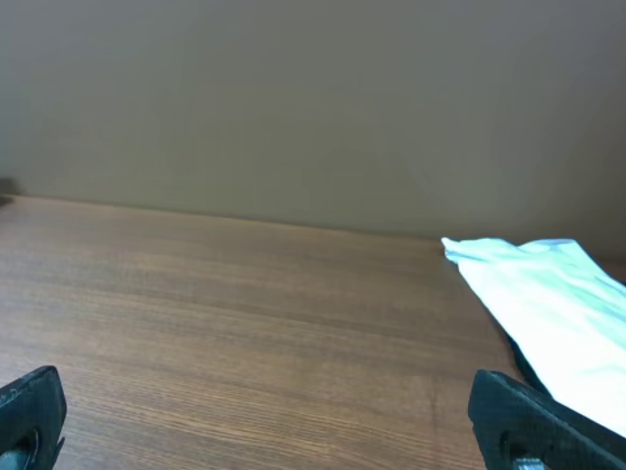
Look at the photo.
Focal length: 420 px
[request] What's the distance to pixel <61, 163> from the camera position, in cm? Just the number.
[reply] 64.5
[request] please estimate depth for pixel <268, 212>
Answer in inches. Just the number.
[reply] 25.3
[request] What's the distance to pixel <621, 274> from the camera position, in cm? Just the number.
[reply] 57.6
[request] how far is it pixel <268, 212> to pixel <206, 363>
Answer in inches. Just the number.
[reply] 12.5
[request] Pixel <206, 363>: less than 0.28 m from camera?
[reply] No.
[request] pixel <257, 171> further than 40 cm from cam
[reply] Yes.
